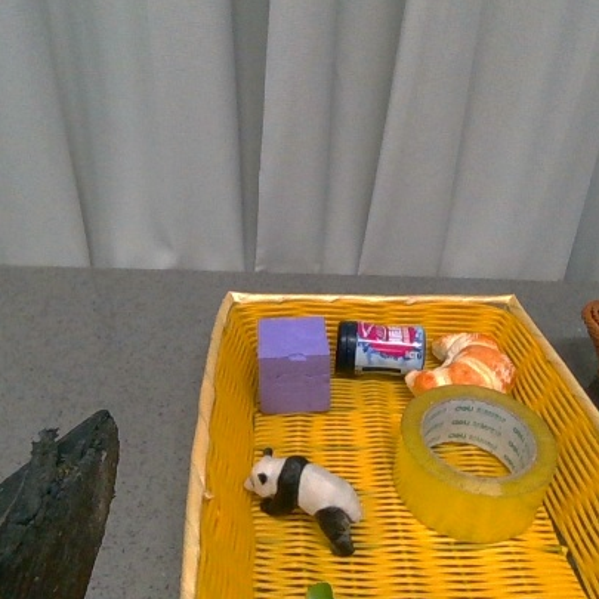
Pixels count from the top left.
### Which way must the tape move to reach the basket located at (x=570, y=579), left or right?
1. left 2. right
2

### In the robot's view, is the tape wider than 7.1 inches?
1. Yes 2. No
2

